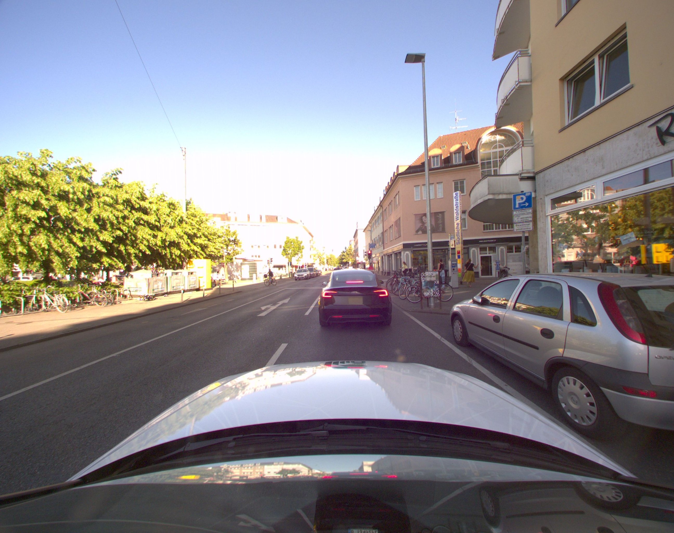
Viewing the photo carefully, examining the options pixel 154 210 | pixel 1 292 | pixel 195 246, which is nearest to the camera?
pixel 1 292

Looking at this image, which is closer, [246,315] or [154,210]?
[246,315]

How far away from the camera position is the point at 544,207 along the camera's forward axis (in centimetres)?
825

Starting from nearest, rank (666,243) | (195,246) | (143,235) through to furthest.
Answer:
1. (666,243)
2. (143,235)
3. (195,246)

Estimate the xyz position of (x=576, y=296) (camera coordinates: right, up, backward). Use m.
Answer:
(2.29, -0.31, -2.46)

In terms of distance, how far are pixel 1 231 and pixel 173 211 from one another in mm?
9866

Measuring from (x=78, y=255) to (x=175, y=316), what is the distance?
5.99m

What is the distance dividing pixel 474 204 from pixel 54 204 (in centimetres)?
1702

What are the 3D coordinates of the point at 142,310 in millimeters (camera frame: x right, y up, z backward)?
(-8552, -1914, -10807)

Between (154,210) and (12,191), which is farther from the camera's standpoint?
(154,210)

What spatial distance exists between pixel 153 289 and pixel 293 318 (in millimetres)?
11698

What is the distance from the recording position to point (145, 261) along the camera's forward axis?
639 inches

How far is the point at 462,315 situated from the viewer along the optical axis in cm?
464

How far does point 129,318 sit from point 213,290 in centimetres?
1069

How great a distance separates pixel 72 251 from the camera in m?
10.9

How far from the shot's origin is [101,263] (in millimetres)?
13063

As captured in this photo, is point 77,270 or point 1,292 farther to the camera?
point 77,270

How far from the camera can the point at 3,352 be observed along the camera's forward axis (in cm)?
568

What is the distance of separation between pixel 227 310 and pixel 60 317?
597 centimetres

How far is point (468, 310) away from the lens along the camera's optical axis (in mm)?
4322

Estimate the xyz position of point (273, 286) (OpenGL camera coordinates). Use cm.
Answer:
(-653, -200, -2418)

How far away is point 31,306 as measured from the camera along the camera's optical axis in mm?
10389

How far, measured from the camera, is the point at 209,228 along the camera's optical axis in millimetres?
21051
